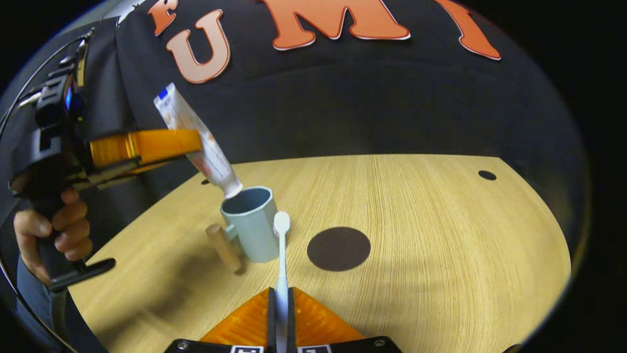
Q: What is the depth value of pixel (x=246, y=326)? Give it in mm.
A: 77 millimetres
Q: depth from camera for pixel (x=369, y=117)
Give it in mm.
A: 549 millimetres
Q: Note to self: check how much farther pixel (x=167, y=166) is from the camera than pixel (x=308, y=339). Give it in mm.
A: 695 millimetres
